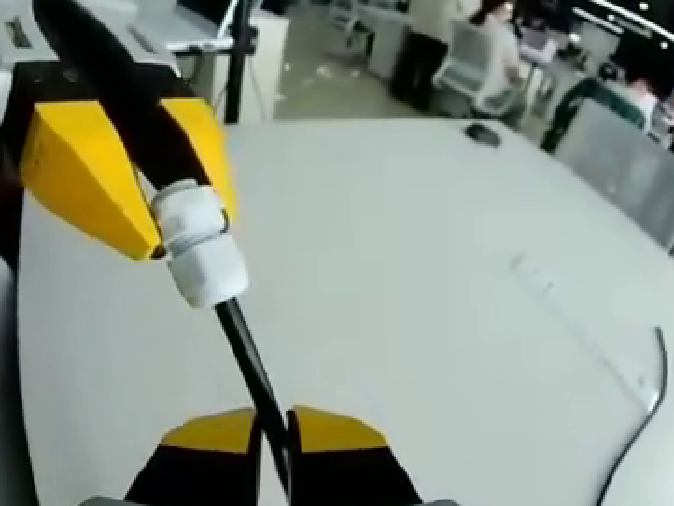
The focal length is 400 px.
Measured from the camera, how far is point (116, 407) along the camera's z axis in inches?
9.64

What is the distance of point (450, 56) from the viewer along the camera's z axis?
2681 mm

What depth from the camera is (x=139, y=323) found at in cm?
30.8

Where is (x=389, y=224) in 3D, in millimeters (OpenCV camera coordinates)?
(70, -36, 521)

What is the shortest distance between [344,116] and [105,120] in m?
2.951

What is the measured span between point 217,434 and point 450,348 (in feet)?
1.089

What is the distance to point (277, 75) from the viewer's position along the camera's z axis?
6.358ft

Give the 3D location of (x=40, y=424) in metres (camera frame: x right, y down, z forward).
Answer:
(-0.206, 0.134, 0.209)

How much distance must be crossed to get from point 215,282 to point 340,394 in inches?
9.74

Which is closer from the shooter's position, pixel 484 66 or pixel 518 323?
pixel 518 323

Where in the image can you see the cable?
[247,353]

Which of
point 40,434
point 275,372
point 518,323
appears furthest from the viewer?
point 518,323

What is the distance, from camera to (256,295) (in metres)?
0.370

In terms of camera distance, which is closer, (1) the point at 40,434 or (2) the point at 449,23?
(1) the point at 40,434

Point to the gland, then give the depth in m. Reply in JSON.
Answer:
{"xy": [202, 243], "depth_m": 0.094}

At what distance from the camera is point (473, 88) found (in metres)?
2.547

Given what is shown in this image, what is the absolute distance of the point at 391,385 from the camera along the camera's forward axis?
1.089 ft

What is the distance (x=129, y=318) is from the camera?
0.308 meters

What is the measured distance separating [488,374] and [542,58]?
11.748 ft
